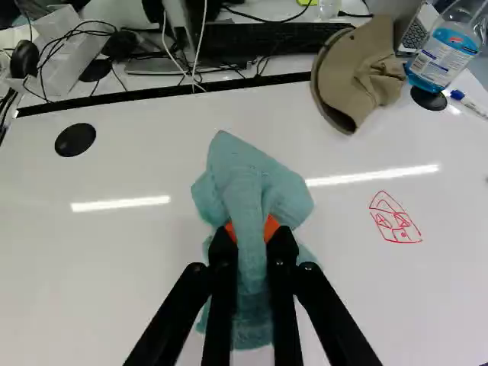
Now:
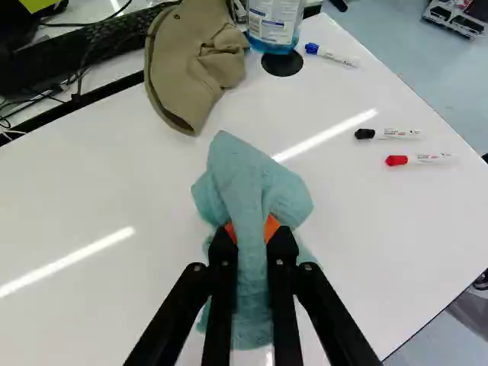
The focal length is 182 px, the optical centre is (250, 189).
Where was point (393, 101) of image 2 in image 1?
out of view
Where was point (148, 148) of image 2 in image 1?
[308, 132]
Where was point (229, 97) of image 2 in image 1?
[381, 113]
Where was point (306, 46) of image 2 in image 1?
[452, 92]
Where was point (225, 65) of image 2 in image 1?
[390, 87]
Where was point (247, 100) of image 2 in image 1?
[395, 119]
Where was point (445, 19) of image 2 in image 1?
out of view
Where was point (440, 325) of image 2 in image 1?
out of view
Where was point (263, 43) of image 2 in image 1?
[418, 78]
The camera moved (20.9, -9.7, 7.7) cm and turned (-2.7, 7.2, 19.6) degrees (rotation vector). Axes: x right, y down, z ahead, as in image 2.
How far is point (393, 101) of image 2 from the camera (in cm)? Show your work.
Same point in image 1: out of view, so can't triangulate
Estimated depth ≈ 35.5 cm
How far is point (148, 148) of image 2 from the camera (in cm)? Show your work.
Same point in image 1: (308, 132)
Lens distortion: small
Corrected for the turn = (308, 132) rotated by (2.7, -7.2, -19.6) degrees = (261, 112)
Parallax in x = 261 - 148 = 113 px
Pixels from centre = 261 - 250 = 11 px
Depth = (focal length × move right - pixels from centre × move ahead) / parallax = (182 × 20.9 - 11 × 7.7) / 113 = (3803.8 - 84.7) / 113 = 3719.1 / 113 = 32.9 cm
